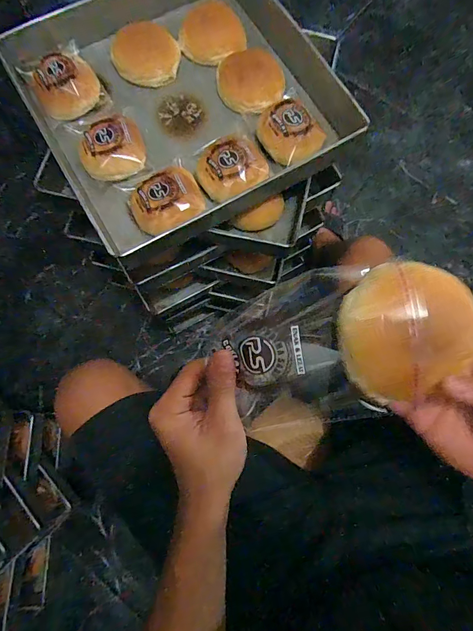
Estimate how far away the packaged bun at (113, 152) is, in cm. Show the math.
Endpoints: (79, 149), (146, 149)
Actual size ≈ 9.8 cm
Apparent size = 146 - 79 = 67 px
Focal length ≈ 350 px
Distance from the camera = focal length · actual size / apparent size = 350 · 9.8 / 67 = 51.2 cm
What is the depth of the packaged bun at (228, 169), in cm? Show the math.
Endpoints: (199, 185), (258, 148)
Actual size ≈ 10.3 cm
Apparent size = √((258 - 199)² + (185 - 148)²) = 70 px
Distance from the camera = focal length · actual size / apparent size = 350 · 10.3 / 70 = 51.5 cm
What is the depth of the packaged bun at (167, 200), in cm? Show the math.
Endpoints: (133, 218), (197, 183)
Actual size ≈ 10.4 cm
Apparent size = √((197 - 133)² + (218 - 183)²) = 73 px
Distance from the camera = focal length · actual size / apparent size = 350 · 10.4 / 73 = 49.9 cm
